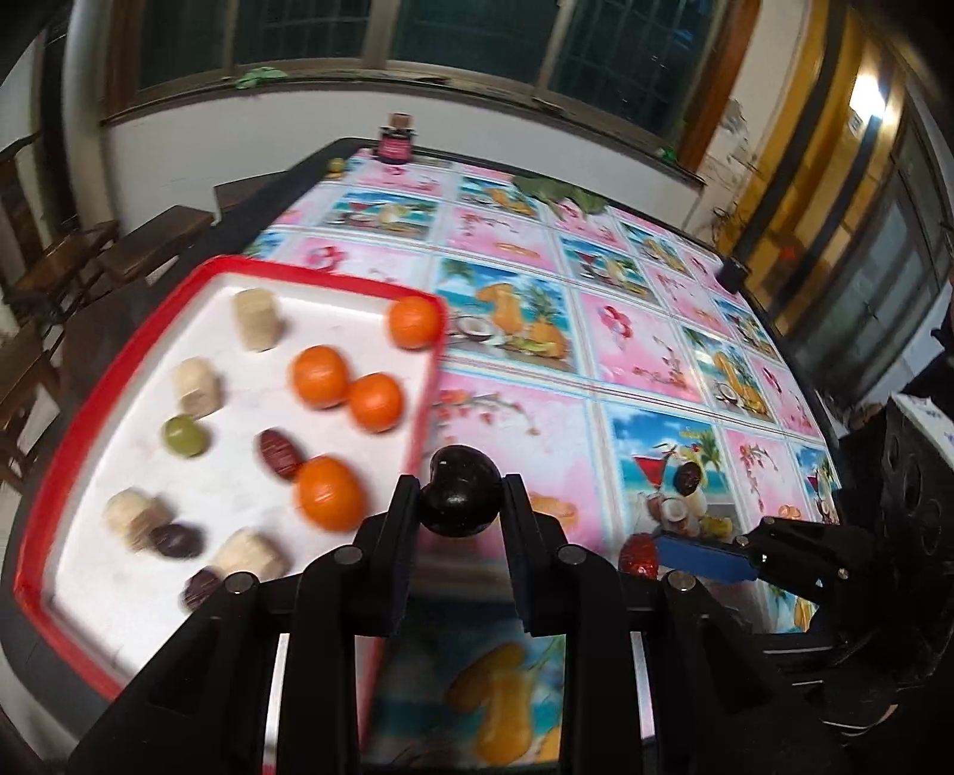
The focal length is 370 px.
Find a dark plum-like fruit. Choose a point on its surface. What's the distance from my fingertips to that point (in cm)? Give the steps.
Where the fingertips would meet: pixel (458, 487), depth ≈ 13.1 cm
Dark plum-like fruit: pixel (458, 499), depth ≈ 10.9 cm
Ahead = object depth - fingertip depth = 10.9 - 13.1 = -2.2 cm
Right of the fingertips ≈ 0.0 cm
Down from the fingertips ≈ -0.1 cm
Distance = sqrt(ahead^2 + right^2 + down^2) = sqrt((-2.2)^2 + 0.0^2 + (-0.1)^2) = 2.2 cm
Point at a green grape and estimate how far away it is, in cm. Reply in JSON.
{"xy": [185, 437], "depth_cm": 15.8}
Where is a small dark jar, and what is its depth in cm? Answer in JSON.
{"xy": [395, 143], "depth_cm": 50.6}
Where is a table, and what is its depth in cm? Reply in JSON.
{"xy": [656, 334], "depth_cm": 35.9}
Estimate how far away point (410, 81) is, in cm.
93.3
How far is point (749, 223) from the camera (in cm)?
112.6
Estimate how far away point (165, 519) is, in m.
0.135
